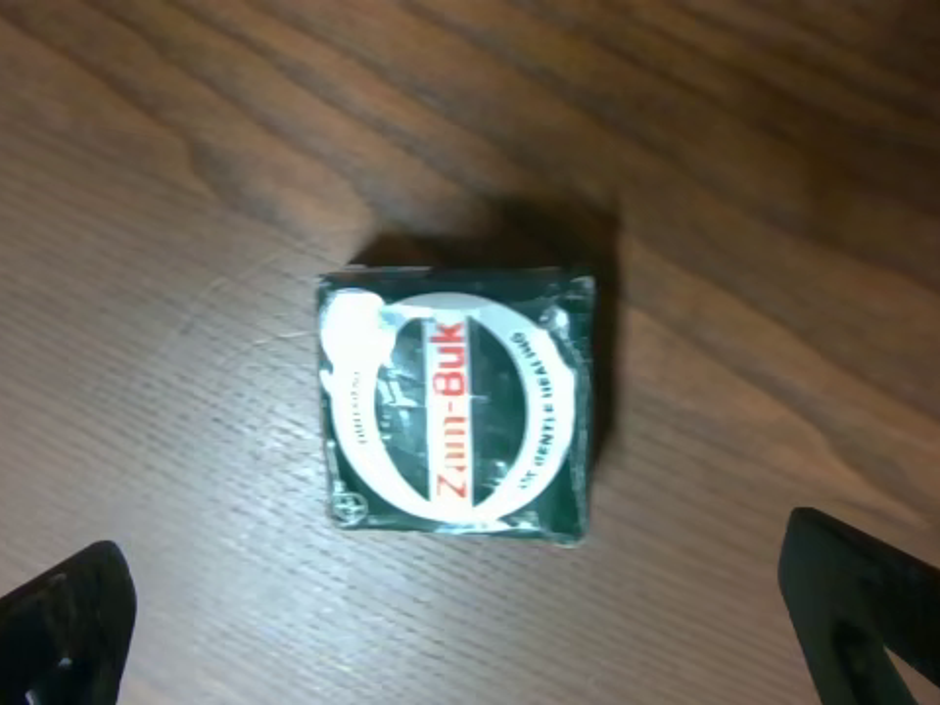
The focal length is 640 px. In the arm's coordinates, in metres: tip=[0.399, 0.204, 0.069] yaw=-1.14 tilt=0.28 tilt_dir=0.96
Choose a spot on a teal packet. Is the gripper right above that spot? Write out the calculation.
Teal packet: at (455, 349)
Where the gripper would land: (474, 457)
Error right in the image ≈ -0.004 m
Error up in the image ≈ 0.026 m
Image right, in the arm's axes = (cos(yaw), sin(yaw)) = (cos(-1.14), sin(-1.14)) = (0.418, -0.909)
Image up, in the arm's axes = (-sin(yaw), cos(yaw)) = (0.909, 0.418)
Move = error right × image right + error up × image up = -0.004 × (0.418, -0.909) + 0.026 × (0.909, 0.418) = (0.022, 0.015) m
Target = tip + move = (0.399, 0.204) + (0.022, 0.015) = (0.421, 0.219) m
Distance to move = √(0.022² + 0.015²) = 0.027 m
Lined up (within 0.02 m)? 0.027 ≥ 0.02, so no
